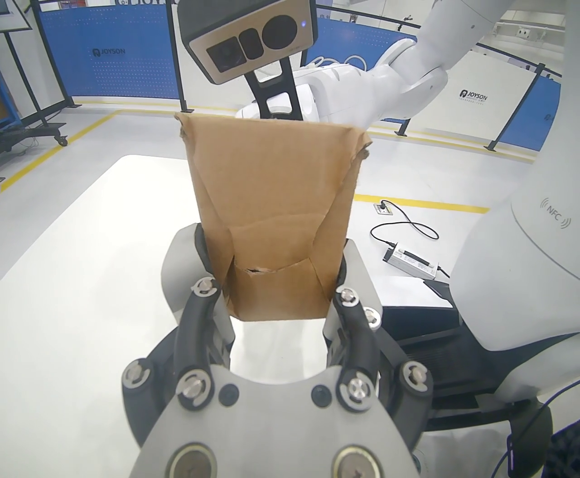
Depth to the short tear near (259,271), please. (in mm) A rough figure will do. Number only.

106

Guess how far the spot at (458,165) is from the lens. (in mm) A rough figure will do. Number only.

2340

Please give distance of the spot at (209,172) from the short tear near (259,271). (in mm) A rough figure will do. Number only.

50

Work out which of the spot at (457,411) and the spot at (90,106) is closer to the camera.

spot at (457,411)

